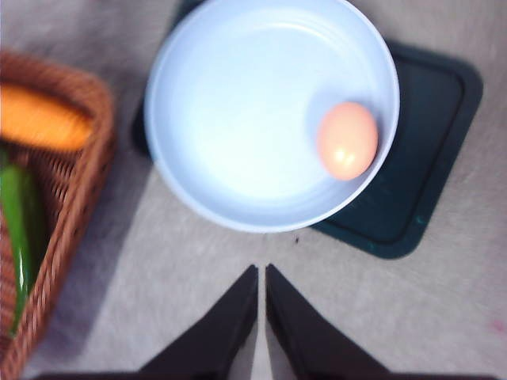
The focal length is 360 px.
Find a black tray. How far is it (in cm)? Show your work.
Position in the image: (384, 222)
Opposite edges: (361, 248), (441, 55)
Size in the image = √((441 - 361)² + (248 - 55)²) = 209 px
Physical size ≈ 16.3 cm
Distance = focal length · physical size / size in the image = 360 · 16.3 / 209 = 28.1 cm
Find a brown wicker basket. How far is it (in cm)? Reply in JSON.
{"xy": [80, 176], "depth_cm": 27.6}
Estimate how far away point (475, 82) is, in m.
0.27
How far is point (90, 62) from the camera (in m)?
0.35
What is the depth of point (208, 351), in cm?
7.1
